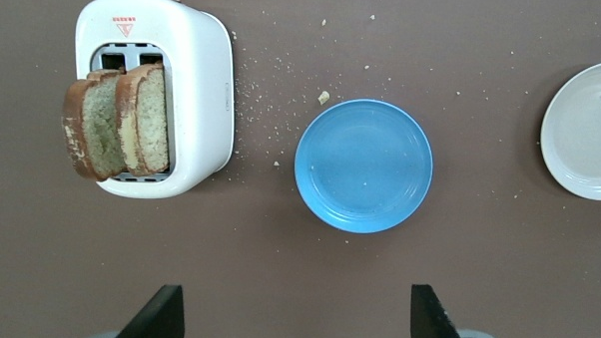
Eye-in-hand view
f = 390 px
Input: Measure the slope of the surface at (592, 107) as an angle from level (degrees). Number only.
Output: 1
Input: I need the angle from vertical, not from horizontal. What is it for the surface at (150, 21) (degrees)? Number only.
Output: 85
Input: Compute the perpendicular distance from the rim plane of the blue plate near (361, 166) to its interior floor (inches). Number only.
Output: 0.7
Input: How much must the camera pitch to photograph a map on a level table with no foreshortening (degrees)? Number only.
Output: 15
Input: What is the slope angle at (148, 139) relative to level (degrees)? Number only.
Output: 88
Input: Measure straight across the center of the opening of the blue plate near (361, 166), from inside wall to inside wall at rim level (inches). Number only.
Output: 7.3
